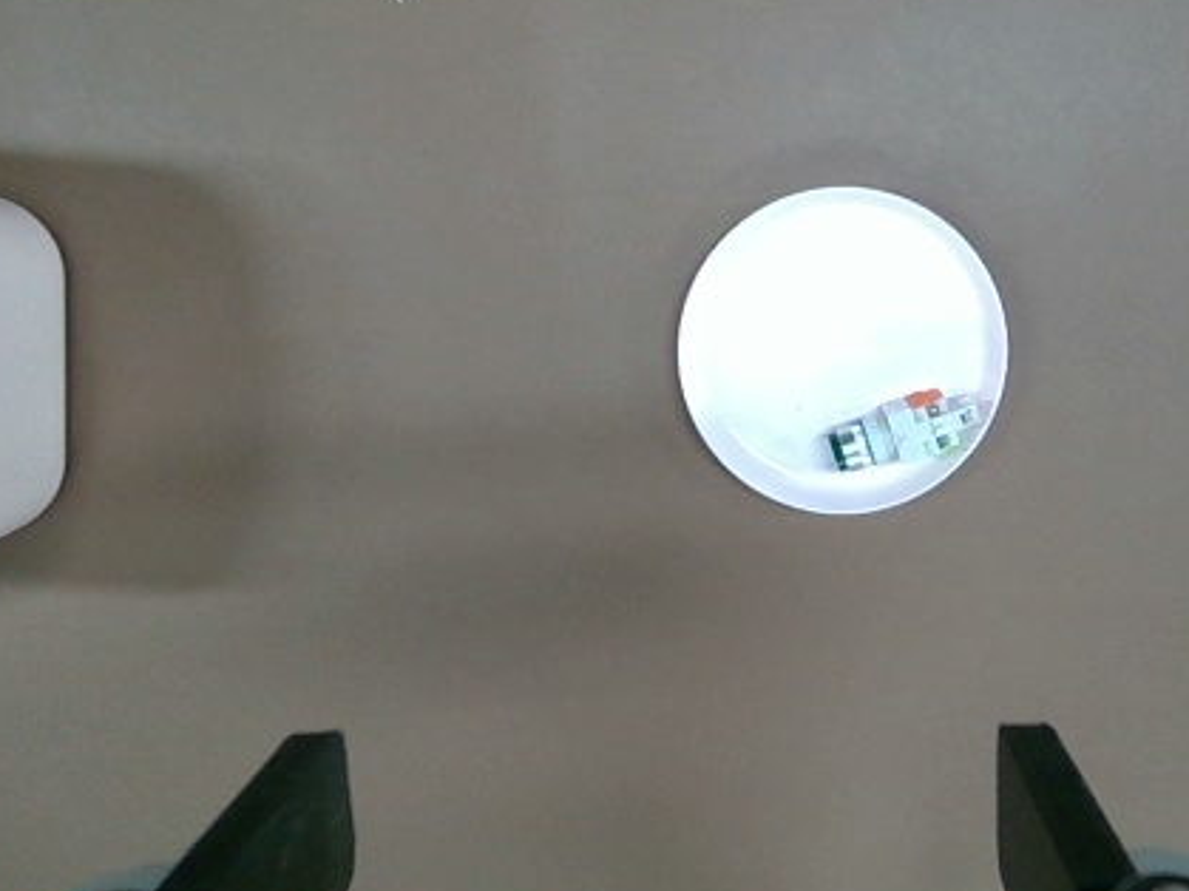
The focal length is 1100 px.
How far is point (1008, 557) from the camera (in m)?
0.644
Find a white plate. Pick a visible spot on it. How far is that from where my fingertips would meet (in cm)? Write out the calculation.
Where the fingertips would meet: at (674, 747), depth ≈ 16.4 cm
White plate: at (844, 299), depth ≈ 62.4 cm
Ahead = object depth - fingertip depth = 62.4 - 16.4 = 46.0 cm
Right of the fingertips ≈ 6.6 cm
Down from the fingertips ≈ -8.7 cm
Total distance = √(ahead² + right² + down²) = √(46.0² + 6.6² + (-8.7)²) = 47.3 cm
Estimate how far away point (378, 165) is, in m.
0.630
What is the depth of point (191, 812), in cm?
67.1
